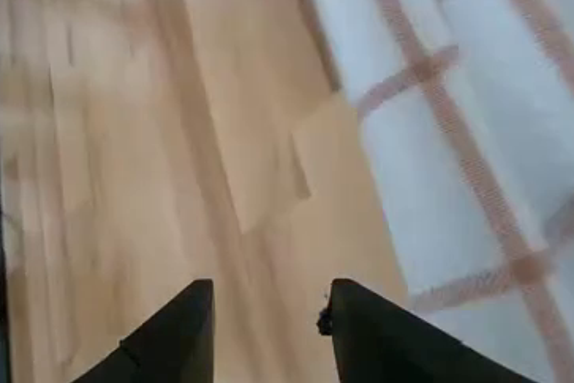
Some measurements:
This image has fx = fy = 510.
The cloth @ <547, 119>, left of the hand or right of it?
Right

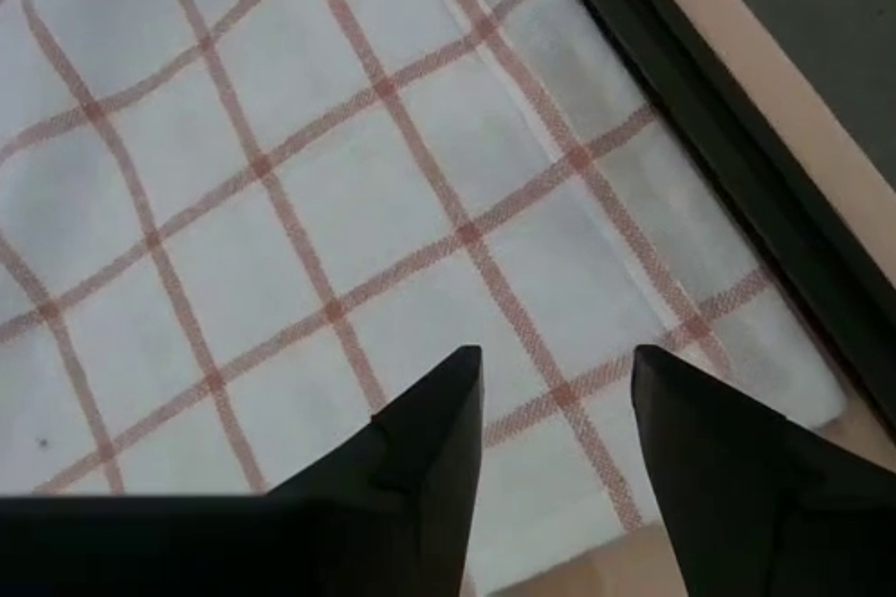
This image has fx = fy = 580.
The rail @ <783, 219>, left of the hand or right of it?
Right

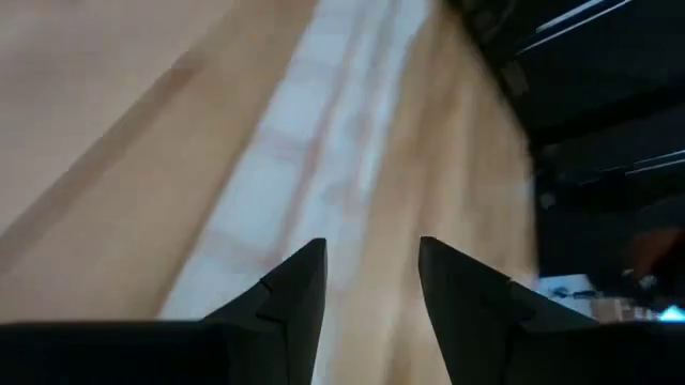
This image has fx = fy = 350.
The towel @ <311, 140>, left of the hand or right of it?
Left

